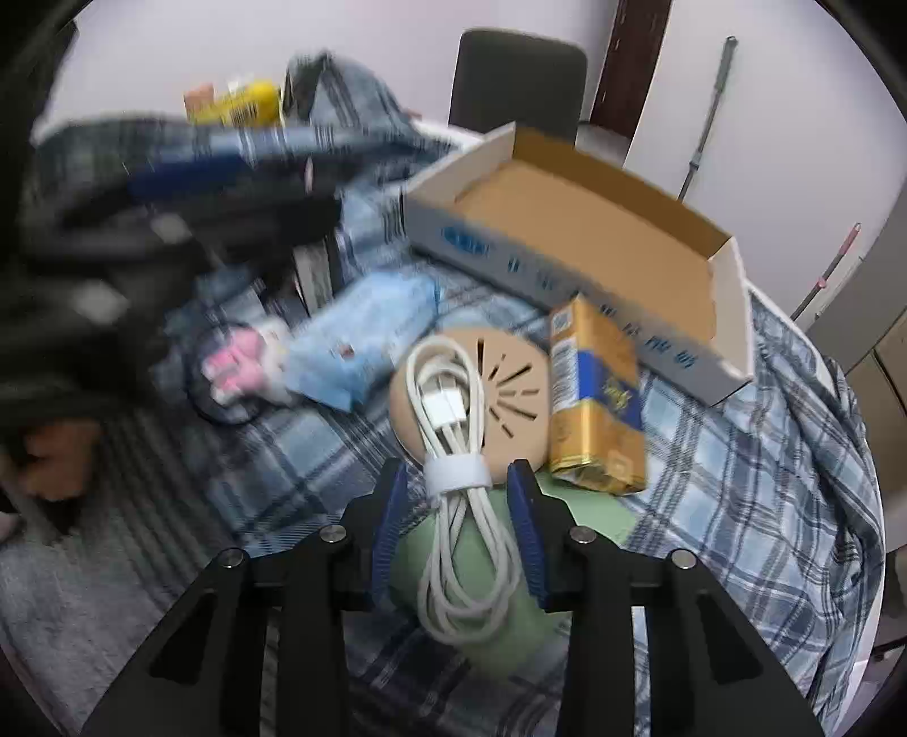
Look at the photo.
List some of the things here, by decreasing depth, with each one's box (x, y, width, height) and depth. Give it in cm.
- white cardboard box: [404, 124, 350, 281], 23.6 cm
- beige round coaster: [389, 328, 161, 156], 16.2 cm
- pink white plush toy: [201, 317, 92, 89], 14.3 cm
- light blue packet: [283, 272, 155, 140], 13.8 cm
- yellow package: [549, 296, 97, 199], 12.6 cm
- green cloth: [391, 472, 244, 205], 10.8 cm

